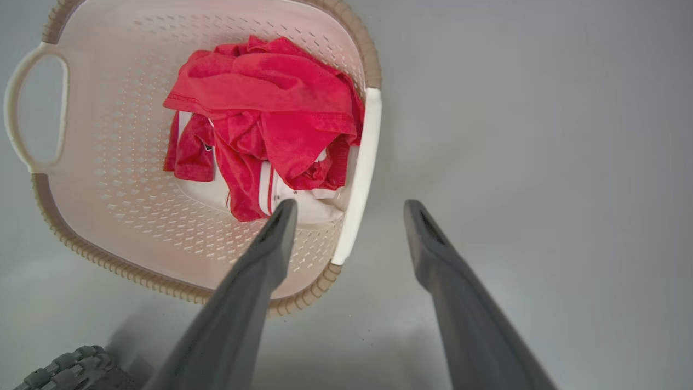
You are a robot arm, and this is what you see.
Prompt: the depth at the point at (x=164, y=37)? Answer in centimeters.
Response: 28.5 centimeters

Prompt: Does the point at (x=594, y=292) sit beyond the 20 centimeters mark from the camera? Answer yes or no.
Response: yes

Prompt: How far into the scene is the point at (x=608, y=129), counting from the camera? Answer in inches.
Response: 11.4 inches

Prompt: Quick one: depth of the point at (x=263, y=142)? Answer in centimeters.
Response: 29.6 centimeters

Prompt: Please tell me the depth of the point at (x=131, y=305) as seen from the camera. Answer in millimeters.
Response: 421 millimeters

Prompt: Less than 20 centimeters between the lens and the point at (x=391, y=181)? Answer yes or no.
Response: no

